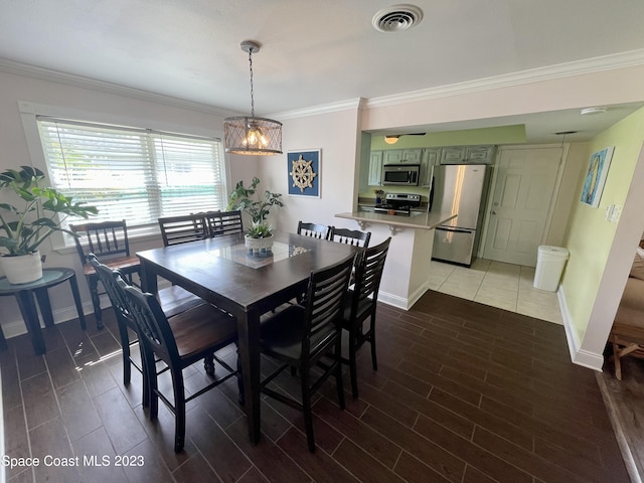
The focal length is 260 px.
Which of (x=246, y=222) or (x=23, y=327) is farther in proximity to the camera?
(x=246, y=222)

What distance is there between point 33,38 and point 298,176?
2600 millimetres

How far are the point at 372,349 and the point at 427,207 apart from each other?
11.5 ft

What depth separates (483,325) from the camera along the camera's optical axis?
2650mm

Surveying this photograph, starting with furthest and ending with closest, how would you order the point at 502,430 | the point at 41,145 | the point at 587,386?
the point at 41,145 > the point at 587,386 > the point at 502,430

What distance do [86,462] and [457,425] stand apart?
6.73 ft

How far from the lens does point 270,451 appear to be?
1.40 metres

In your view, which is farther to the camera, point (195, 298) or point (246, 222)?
point (246, 222)

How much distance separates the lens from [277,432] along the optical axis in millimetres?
1508

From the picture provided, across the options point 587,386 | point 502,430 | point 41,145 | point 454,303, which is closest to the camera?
point 502,430

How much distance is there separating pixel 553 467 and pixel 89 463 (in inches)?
94.8

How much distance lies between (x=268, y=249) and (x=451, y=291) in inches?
103

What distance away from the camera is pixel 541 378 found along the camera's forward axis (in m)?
1.96

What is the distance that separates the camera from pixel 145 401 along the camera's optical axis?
165cm

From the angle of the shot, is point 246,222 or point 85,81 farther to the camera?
point 246,222

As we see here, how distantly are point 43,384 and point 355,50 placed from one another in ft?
10.6

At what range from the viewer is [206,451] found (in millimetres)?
1397

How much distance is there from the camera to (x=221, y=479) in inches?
49.9

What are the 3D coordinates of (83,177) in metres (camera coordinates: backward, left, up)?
(-2.64, 2.44, 0.65)

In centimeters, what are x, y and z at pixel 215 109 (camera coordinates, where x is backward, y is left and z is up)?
(-356, 146, 182)

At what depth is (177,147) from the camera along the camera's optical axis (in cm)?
337

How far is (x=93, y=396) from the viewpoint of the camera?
5.61 ft

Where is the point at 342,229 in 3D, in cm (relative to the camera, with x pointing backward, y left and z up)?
(-254, -20, 11)
